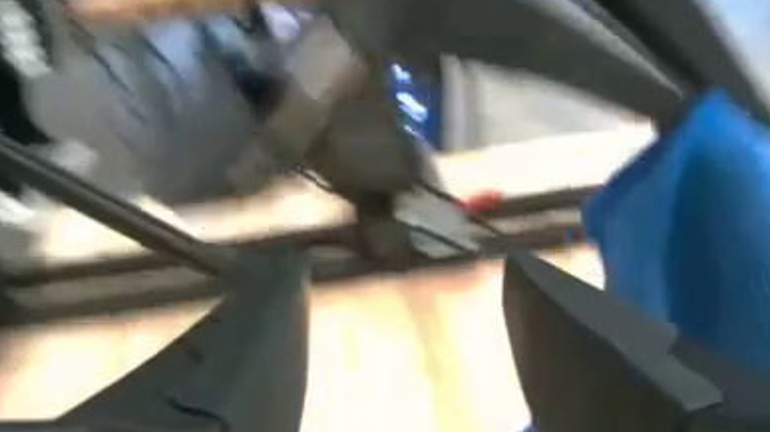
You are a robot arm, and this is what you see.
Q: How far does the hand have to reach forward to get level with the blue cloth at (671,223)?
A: Roughly 1.8 cm.
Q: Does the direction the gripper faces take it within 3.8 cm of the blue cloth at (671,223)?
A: No.
